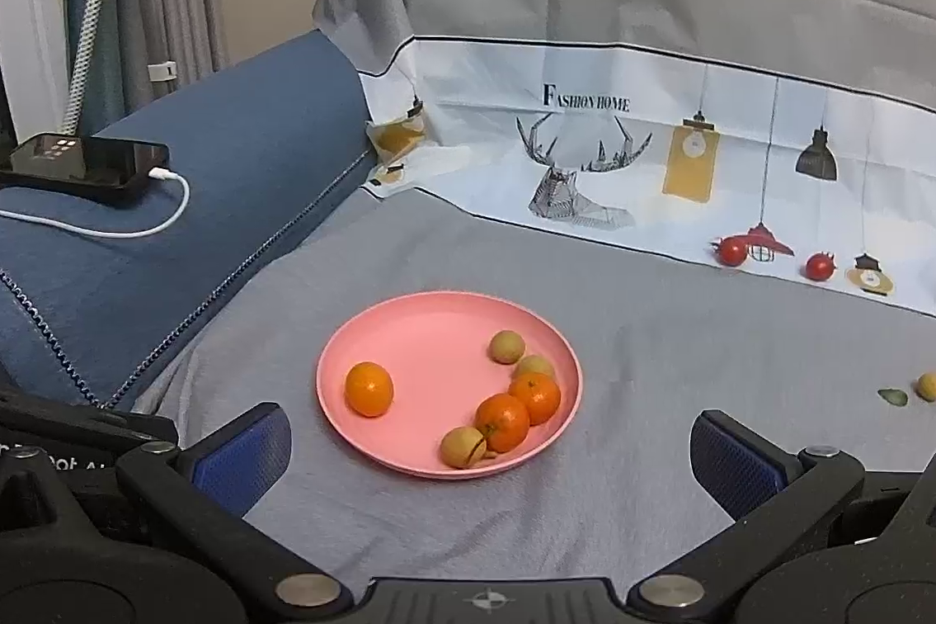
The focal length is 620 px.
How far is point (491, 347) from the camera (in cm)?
50.4
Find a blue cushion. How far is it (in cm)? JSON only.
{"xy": [77, 319], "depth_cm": 35.3}
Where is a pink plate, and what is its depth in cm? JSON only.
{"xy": [430, 338], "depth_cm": 51.8}
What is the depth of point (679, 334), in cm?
54.3
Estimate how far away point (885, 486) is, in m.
0.078
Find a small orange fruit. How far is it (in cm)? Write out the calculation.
Location: (504, 419)
Edge pixels: (488, 397), (518, 445)
Apparent size = √((518 - 488)² + (445 - 397)²) = 57 px
Physical size ≈ 3.9 cm
Distance = focal length × physical size / apparent size = 620 × 3.9 / 57 = 42.4 cm
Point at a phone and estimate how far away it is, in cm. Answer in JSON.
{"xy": [105, 169], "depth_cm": 41.3}
